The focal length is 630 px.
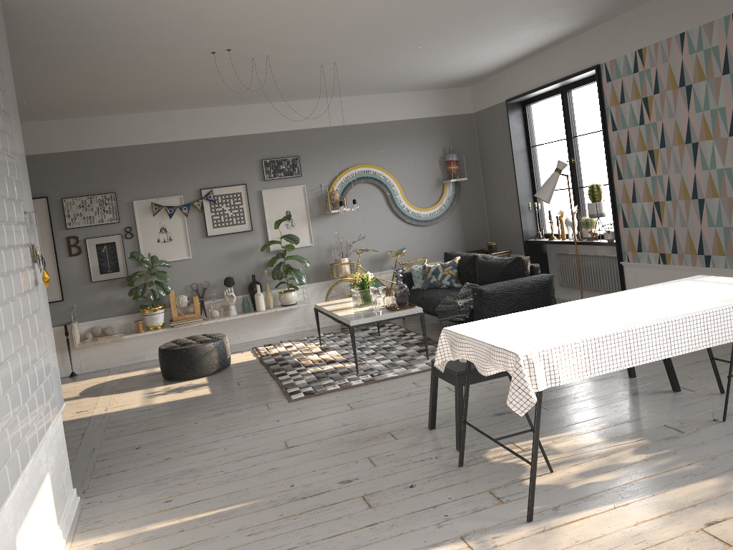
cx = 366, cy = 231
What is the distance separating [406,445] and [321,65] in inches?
156

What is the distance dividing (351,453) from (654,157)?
3.98 meters

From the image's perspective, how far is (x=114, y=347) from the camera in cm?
763

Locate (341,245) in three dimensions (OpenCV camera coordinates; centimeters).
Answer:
(-33, 18, 849)

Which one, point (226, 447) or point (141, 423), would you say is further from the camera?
point (141, 423)

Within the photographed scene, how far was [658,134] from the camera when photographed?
582 cm

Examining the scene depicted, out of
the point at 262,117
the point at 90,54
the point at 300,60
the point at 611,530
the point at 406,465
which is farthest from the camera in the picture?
the point at 262,117

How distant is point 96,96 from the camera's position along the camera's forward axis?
649 cm

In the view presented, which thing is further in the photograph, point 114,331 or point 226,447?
point 114,331

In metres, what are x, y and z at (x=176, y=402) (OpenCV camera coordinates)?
(-1.71, 1.53, 5.70)

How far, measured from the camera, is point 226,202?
8.01m

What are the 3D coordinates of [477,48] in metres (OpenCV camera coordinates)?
(1.16, -1.92, 6.65)

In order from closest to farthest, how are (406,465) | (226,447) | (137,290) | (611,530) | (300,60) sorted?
(611,530)
(406,465)
(226,447)
(300,60)
(137,290)

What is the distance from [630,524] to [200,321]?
5.81 m

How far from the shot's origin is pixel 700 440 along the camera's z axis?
3486 millimetres

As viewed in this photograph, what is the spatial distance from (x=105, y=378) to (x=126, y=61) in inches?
142

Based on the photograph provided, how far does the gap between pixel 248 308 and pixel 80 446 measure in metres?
3.26

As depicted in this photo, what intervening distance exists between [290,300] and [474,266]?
2.34 m

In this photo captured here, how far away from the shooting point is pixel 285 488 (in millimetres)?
3590

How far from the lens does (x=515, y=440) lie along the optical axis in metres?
3.84

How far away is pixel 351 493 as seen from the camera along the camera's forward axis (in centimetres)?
342

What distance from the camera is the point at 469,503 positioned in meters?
3.14

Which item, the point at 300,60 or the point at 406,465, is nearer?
the point at 406,465
